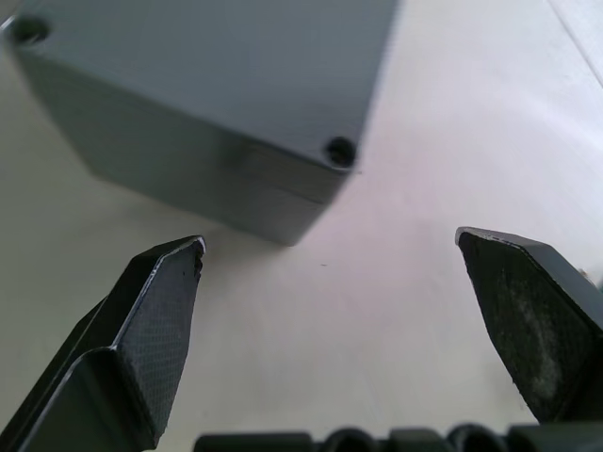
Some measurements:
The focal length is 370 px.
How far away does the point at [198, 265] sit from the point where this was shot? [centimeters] 10.6cm
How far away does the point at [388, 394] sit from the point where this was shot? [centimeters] 11.5cm
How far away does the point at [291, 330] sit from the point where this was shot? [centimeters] 11.6cm
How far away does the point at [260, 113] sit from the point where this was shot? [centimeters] 7.2cm
